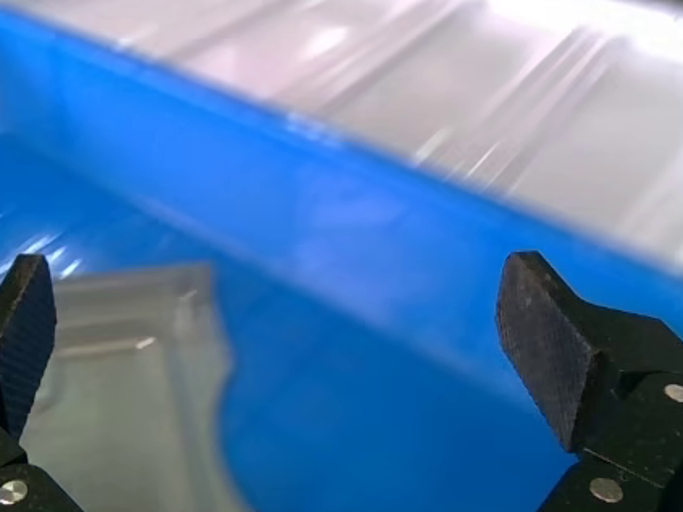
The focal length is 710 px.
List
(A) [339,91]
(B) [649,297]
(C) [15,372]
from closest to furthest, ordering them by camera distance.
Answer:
(C) [15,372]
(B) [649,297]
(A) [339,91]

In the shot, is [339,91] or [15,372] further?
[339,91]

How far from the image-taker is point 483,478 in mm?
247

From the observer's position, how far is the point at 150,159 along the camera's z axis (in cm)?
31.9

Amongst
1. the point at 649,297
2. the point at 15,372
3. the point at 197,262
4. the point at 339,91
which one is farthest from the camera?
the point at 339,91

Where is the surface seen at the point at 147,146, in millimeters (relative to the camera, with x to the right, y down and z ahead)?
(-90, -51, 316)

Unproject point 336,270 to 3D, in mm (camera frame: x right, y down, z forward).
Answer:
(-3, 6, 294)

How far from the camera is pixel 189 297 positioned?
0.296 m

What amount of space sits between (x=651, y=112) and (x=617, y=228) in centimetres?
11.9

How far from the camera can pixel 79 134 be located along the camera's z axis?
34.1 cm

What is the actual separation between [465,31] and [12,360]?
46.1 cm

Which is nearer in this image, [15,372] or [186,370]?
[15,372]

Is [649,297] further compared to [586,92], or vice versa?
[586,92]

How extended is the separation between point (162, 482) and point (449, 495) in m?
0.095

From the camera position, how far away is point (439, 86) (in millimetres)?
458

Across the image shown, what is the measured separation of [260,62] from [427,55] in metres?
0.113

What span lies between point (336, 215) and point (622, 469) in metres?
0.191

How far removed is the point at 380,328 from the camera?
293mm

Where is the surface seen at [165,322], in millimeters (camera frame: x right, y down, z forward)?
(-74, 28, 287)

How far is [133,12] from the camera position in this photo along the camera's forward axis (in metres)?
0.514

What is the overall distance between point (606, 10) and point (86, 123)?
1.240 ft

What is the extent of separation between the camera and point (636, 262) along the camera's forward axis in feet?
0.738

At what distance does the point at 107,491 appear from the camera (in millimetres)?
229
